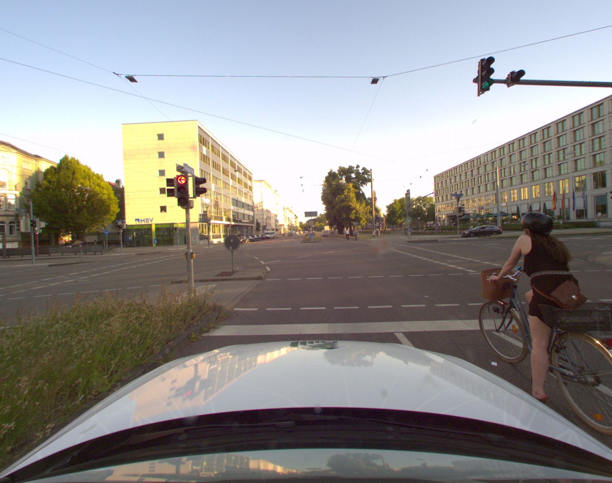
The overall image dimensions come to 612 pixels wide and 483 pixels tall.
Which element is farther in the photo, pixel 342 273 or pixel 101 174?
pixel 101 174

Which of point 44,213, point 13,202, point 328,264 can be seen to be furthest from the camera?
point 13,202

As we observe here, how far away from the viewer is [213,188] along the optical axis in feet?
203

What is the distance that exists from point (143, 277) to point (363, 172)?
198 feet

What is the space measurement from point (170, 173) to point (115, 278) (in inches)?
1818

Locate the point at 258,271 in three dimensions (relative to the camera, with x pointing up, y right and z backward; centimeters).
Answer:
(-113, -180, -1121)

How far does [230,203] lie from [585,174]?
7586 cm

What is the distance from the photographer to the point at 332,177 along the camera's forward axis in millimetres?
68904

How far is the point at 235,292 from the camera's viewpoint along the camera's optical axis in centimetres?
767

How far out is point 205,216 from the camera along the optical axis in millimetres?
46635

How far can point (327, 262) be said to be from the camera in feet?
47.4

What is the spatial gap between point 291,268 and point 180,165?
6369 mm

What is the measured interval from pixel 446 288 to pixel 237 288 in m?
5.62

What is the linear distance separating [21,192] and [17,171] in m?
3.26

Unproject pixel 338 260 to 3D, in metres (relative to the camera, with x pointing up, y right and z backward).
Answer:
(-0.98, 1.72, -15.07)

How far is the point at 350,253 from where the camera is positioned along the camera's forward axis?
18.8 m

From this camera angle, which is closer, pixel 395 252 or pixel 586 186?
pixel 395 252

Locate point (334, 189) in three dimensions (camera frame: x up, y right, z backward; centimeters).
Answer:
(1209, 686, -6776)

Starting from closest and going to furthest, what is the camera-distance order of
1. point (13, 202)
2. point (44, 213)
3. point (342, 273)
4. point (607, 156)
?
1. point (342, 273)
2. point (44, 213)
3. point (13, 202)
4. point (607, 156)

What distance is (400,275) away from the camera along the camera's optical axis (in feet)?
32.6

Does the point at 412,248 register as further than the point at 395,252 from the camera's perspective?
Yes

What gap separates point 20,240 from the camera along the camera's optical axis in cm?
4638

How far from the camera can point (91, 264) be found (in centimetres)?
1982
